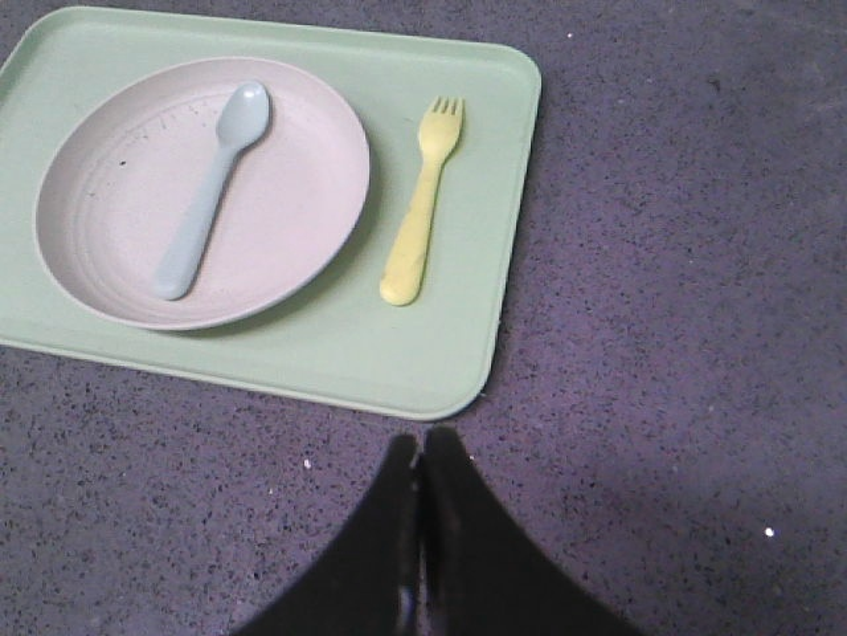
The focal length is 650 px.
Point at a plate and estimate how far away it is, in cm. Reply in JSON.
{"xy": [119, 184], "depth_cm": 41.7}
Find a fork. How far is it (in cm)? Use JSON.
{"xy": [440, 129], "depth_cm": 41.5}
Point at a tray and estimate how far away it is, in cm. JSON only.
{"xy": [331, 345], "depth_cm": 35.9}
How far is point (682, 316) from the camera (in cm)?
35.6
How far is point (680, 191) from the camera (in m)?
0.394
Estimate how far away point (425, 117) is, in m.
0.423
